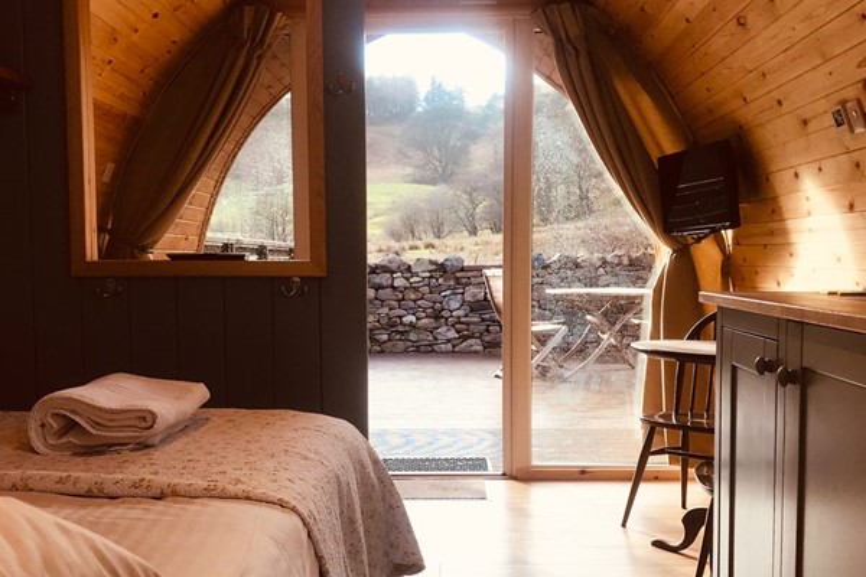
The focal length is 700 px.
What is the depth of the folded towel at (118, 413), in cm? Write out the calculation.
Edge pixels: (27, 420), (208, 401)
True size ≈ 37.7 cm
Size in pixels = √((208 - 27)² + (420 - 401)²) = 182 px
Depth = focal length × true size / size in pixels = 700 × 37.7 / 182 = 145.0 cm
